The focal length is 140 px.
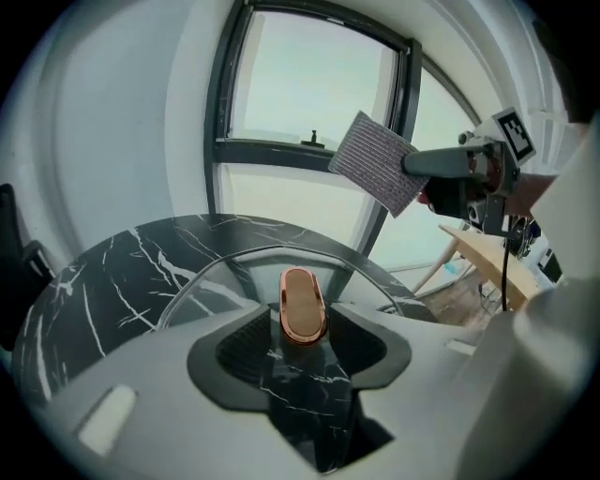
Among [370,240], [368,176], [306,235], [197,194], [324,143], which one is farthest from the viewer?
[370,240]

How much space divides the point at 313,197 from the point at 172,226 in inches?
25.43

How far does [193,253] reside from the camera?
228 millimetres

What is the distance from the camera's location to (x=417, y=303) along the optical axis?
0.629 ft

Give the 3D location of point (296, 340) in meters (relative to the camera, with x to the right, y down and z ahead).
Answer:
(-0.001, 0.066, 0.077)

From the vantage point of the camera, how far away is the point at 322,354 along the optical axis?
124 mm

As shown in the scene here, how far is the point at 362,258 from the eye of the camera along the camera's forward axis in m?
0.287

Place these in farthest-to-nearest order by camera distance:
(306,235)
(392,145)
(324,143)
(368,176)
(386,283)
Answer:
(324,143)
(306,235)
(386,283)
(368,176)
(392,145)

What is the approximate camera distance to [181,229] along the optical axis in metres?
0.287

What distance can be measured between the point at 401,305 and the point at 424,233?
4.209ft

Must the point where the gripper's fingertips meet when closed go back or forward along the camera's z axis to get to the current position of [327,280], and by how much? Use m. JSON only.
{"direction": "forward", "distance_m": 0.110}

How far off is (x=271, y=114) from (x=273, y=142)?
0.155 m

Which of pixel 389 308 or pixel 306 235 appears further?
pixel 306 235

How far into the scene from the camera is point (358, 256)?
0.957ft

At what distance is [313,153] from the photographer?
0.590 metres

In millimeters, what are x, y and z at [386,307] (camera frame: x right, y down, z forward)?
(131, 105, 177)

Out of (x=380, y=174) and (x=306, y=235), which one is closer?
(x=380, y=174)

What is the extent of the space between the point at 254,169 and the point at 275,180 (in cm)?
11.5

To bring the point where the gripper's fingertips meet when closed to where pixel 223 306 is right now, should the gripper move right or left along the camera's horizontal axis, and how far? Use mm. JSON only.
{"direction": "left", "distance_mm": 103}

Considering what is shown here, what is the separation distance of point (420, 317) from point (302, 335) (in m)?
0.224

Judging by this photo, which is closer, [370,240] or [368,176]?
[368,176]

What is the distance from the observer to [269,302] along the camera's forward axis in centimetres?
17.5

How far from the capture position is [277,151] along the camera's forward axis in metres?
0.558

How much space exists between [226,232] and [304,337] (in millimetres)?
288

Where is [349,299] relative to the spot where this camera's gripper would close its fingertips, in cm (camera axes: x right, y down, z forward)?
(6.6, 3.8, 7.9)

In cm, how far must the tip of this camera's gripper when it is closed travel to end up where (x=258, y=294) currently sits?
9.9

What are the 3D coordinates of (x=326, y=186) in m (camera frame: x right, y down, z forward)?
(0.155, -0.275, 0.732)
